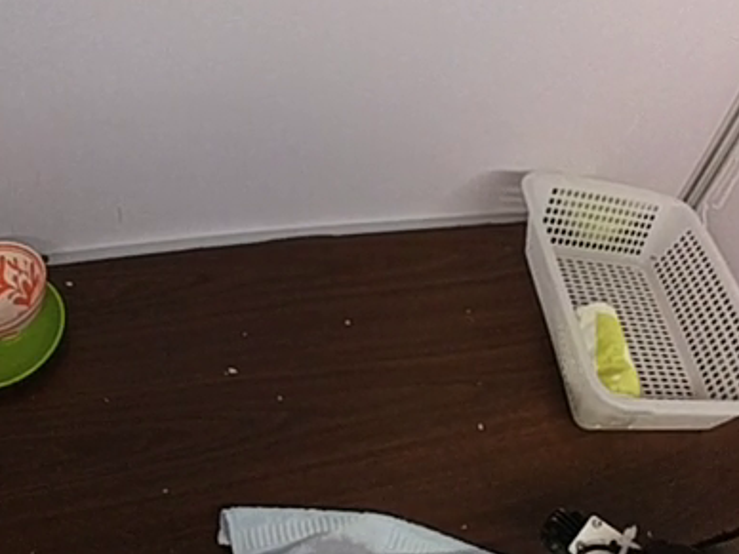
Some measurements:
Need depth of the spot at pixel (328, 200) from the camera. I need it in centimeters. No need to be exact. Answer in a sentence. From the viewpoint of this photo, the spot at pixel (328, 200) is 77 centimetres away.
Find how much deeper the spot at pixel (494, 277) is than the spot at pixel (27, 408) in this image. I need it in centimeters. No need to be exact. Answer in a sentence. Behind the spot at pixel (27, 408), at a greater camera distance, sits the spot at pixel (494, 277), by 24 centimetres.
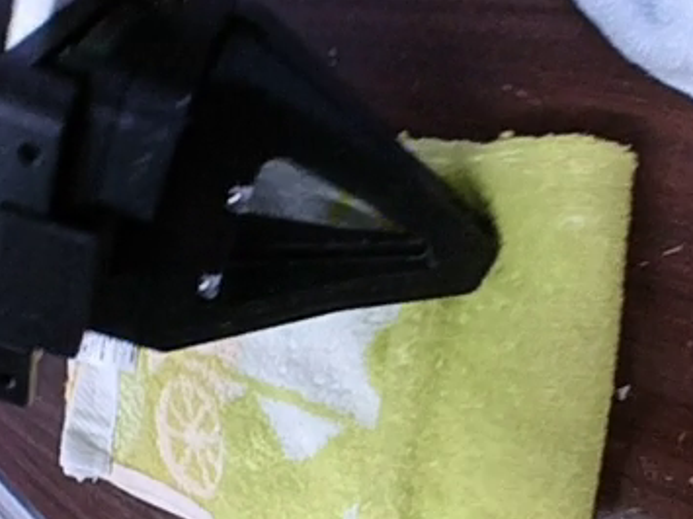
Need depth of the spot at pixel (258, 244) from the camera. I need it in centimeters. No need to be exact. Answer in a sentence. From the viewpoint of this photo, the spot at pixel (258, 244) is 15 centimetres away.
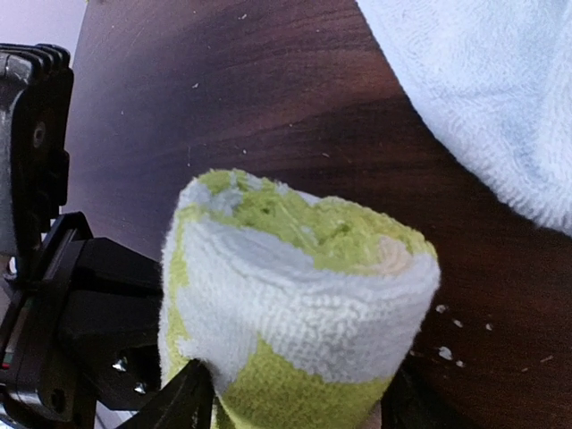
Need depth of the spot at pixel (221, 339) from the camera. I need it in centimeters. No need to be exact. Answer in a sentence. From the viewpoint of this photo, the spot at pixel (221, 339) is 7 centimetres away.
